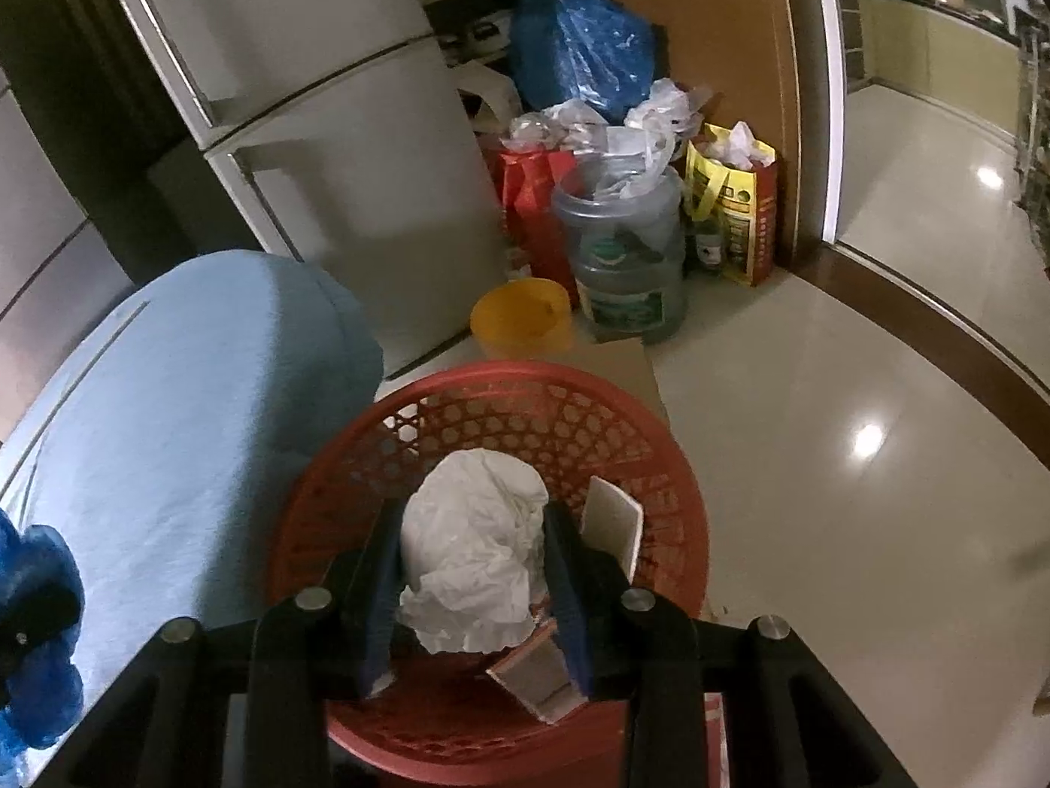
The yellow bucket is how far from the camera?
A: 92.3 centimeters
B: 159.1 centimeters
A
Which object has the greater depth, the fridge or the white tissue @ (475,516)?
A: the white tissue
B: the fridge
B
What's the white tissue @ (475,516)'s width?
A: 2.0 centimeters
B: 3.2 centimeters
B
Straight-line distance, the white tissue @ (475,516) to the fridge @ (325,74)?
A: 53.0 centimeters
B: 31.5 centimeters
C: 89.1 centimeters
C
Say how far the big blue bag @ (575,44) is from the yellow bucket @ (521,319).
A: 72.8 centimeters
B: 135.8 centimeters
A
